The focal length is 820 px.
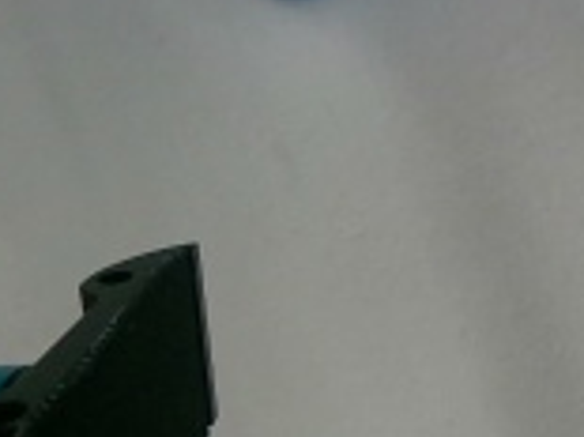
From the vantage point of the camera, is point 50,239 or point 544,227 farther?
point 50,239

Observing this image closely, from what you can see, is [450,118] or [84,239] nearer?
[450,118]

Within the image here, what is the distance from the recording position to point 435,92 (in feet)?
0.770

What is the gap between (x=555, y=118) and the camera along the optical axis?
22.8cm

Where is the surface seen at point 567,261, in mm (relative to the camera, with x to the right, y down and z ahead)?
(80, 13, 228)

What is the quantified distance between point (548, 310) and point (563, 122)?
55 millimetres

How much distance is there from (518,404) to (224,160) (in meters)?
0.111

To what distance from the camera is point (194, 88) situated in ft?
0.813

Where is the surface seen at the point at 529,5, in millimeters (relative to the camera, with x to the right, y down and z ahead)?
(69, -62, 230)

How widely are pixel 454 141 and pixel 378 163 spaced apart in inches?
0.90

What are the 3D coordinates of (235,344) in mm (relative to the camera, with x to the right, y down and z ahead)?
(-15, 37, 246)

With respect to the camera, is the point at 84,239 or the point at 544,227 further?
the point at 84,239

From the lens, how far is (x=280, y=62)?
0.243 m

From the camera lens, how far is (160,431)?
0.297 feet

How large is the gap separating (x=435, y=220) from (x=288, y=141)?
48mm

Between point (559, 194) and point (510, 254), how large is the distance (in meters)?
0.023

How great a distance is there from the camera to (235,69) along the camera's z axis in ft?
0.805

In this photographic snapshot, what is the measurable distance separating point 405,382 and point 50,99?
13.2 centimetres

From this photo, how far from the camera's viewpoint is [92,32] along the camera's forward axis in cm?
25.3

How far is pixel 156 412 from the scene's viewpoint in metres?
0.090

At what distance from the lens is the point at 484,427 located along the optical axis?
23.2 cm
